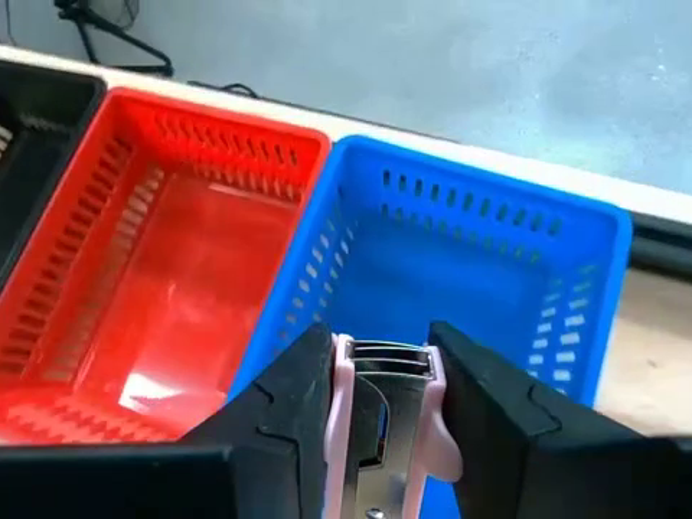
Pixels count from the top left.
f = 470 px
the pink-handled staple remover located at (378,418) depth from viewpoint (centimetres) = 8.6
the blue basket located at (476,237)/the red basket located at (182,216) closer to camera = blue basket
the point at (75,413) distance to camera (centimetres) = 20.3
estimated depth of the point at (232,51) (centimetres) = 136.5
the point at (152,133) z-depth (centimetres) = 22.4
range to the point at (216,326) (centimetres) = 22.6
